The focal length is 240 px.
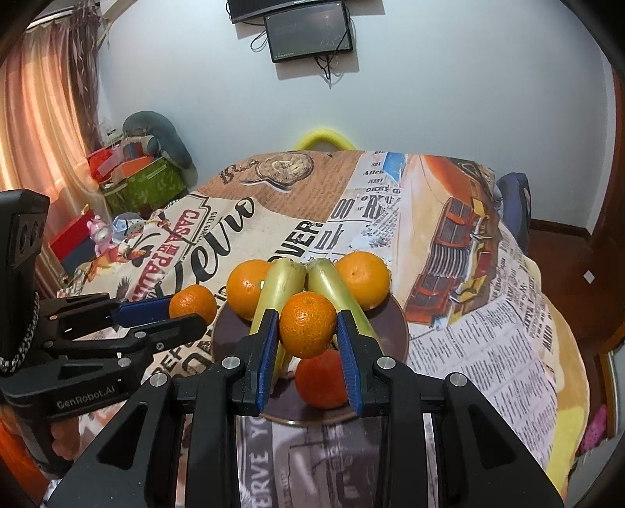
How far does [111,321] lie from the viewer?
0.425 ft

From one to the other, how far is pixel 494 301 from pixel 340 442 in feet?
0.75

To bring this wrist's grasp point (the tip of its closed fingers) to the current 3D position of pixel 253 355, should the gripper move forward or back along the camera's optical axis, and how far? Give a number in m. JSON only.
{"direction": "back", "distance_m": 0.046}

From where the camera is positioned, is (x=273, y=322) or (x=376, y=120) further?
(x=376, y=120)

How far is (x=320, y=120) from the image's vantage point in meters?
1.10

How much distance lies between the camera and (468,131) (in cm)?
90.3

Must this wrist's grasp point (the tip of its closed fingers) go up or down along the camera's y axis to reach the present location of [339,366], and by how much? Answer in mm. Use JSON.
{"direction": "down", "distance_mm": 42}

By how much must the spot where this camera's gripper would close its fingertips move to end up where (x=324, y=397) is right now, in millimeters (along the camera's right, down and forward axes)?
(13, 65, 26)

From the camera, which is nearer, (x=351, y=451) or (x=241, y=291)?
(x=351, y=451)

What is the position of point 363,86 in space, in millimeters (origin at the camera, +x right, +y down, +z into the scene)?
(281, -833, 931)

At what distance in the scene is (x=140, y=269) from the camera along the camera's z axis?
13.03 inches

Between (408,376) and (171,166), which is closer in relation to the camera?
(408,376)

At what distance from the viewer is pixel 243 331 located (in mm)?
242

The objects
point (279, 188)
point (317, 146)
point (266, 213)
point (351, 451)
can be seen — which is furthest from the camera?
point (317, 146)

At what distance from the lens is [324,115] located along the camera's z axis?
1.08 meters

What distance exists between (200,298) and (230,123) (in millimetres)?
1379

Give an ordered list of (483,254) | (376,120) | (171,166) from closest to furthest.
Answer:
(483,254) < (376,120) < (171,166)

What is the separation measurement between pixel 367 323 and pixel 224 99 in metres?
1.42

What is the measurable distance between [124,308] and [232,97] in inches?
54.01

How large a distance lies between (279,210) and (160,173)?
1.31 m

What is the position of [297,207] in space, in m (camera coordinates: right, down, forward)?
(-0.015, -0.094, 0.434)

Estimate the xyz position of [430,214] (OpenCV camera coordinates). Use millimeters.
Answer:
(193, -69, 334)

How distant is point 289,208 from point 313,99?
93.7 centimetres

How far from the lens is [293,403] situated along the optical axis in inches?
6.89

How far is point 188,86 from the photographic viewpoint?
3.507ft

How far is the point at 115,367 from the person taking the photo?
7.4cm

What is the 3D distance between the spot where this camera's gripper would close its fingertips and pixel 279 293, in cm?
7.0
